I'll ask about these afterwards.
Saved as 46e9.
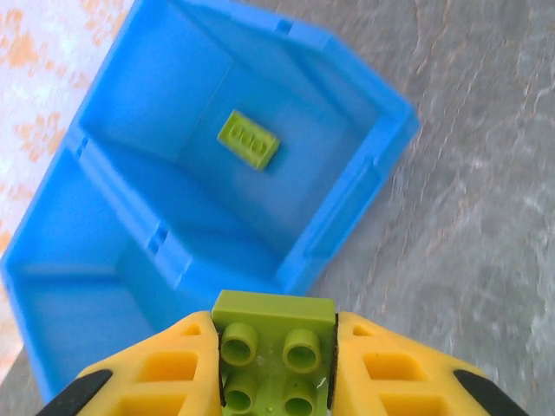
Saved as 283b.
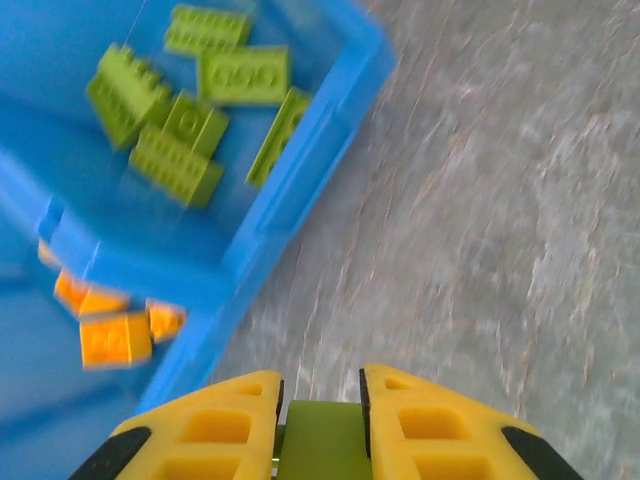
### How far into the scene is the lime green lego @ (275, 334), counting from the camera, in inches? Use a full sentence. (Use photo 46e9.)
The estimated depth of the lime green lego @ (275, 334) from the camera is 3.3 inches.

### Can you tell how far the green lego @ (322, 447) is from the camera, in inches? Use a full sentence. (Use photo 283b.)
The green lego @ (322, 447) appears at a camera distance of 2.9 inches.

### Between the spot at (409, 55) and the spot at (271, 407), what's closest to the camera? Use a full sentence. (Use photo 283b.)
Comparing how far the spot at (409, 55) and the spot at (271, 407) are from the camera, the nearer is the spot at (271, 407).

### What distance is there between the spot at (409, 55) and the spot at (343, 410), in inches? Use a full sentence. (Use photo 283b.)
The spot at (409, 55) and the spot at (343, 410) are 8.3 inches apart.

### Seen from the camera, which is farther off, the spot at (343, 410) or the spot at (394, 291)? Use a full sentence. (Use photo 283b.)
Of the spot at (343, 410) and the spot at (394, 291), the one farther from the camera is the spot at (394, 291).

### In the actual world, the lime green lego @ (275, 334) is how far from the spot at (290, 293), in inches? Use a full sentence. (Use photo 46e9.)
The 3D distance between the lime green lego @ (275, 334) and the spot at (290, 293) comes to 5.7 inches.

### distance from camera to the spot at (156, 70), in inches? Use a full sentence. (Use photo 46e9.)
The camera sees the spot at (156, 70) at a depth of 12.3 inches.

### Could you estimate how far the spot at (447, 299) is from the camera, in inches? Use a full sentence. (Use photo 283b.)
The estimated depth of the spot at (447, 299) from the camera is 8.5 inches.

